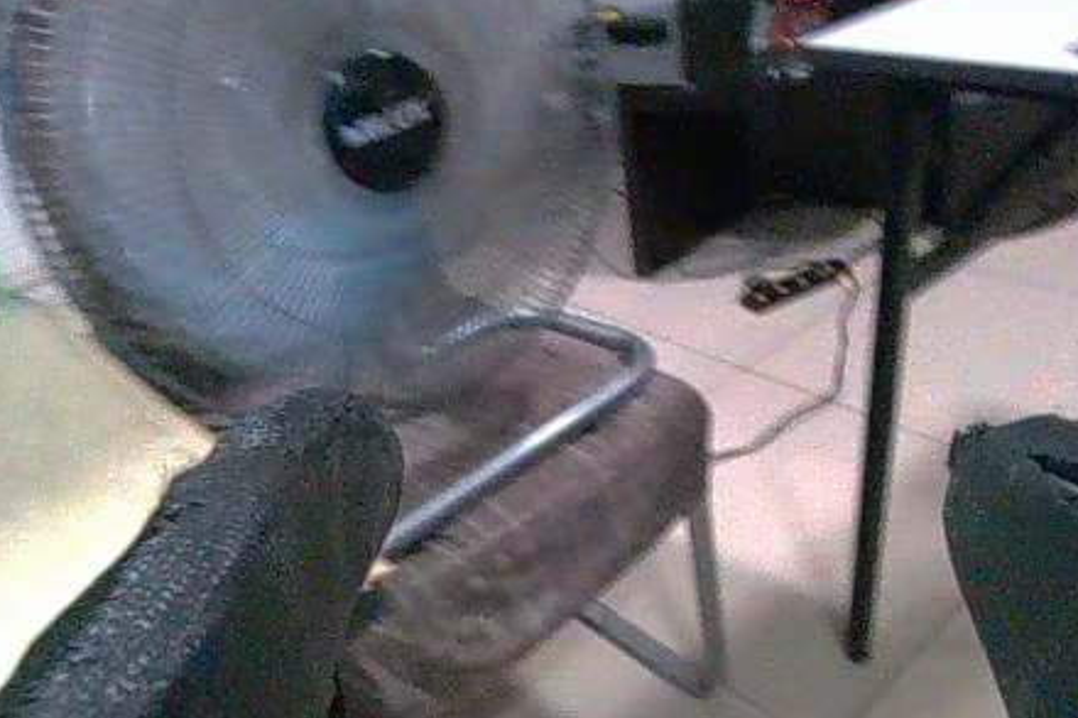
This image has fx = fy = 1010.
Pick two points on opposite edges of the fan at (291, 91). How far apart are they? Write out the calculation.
True size ≈ 42.7 cm
Edge pixels: (6, 109), (598, 72)
Size in the image = √((598 - 6)² + (109 - 72)²) = 593 px
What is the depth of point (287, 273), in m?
0.69
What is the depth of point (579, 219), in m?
0.86
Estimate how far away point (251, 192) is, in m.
0.66
